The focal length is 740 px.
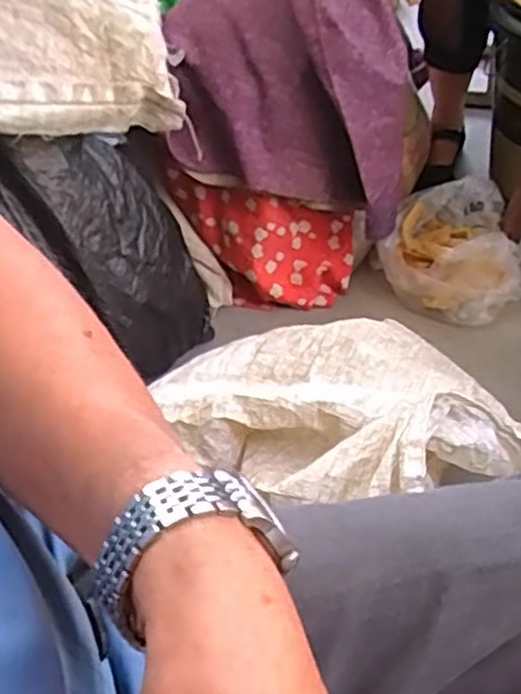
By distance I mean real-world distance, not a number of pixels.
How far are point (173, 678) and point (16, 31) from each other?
0.768 metres

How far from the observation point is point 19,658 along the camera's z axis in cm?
25.0

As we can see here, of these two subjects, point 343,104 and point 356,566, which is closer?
point 356,566

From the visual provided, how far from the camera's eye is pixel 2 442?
285 millimetres

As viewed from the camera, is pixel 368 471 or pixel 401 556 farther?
pixel 368 471

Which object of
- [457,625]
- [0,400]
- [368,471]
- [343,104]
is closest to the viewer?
[0,400]

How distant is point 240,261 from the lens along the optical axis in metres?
1.211

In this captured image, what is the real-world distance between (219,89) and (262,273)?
274 millimetres

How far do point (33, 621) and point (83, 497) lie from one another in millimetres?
53

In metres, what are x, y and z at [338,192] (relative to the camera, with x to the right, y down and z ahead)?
(0.118, -0.226, 1.105)

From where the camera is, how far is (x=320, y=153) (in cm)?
108.7

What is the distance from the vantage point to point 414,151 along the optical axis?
1320 mm

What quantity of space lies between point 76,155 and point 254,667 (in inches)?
32.30

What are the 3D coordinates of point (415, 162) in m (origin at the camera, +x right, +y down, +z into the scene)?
(0.283, -0.332, 1.344)

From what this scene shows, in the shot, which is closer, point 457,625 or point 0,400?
point 0,400

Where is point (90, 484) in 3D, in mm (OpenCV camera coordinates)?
(-55, 46, 249)

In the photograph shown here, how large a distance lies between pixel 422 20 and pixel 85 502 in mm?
1276

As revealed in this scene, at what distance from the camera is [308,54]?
1022 mm

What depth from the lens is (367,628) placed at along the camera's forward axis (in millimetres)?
359

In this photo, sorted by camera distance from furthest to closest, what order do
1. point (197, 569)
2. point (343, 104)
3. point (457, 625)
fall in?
point (343, 104), point (457, 625), point (197, 569)

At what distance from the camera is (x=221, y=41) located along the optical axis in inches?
42.60

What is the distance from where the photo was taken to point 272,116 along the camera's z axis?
1.082m

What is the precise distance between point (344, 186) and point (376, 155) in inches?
2.52
